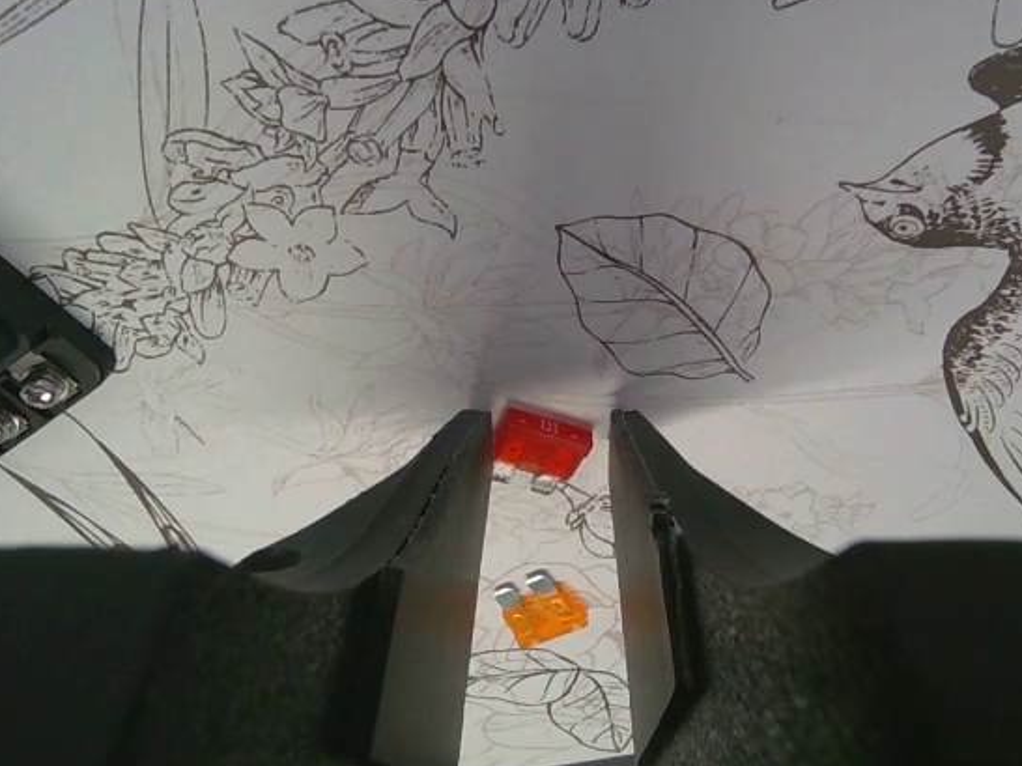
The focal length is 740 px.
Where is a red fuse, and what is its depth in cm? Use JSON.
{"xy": [540, 445], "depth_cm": 15.0}
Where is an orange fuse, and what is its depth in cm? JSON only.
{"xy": [540, 615], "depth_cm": 18.0}
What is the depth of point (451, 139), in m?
0.120
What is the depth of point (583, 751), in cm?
21.9
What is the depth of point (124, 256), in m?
0.129
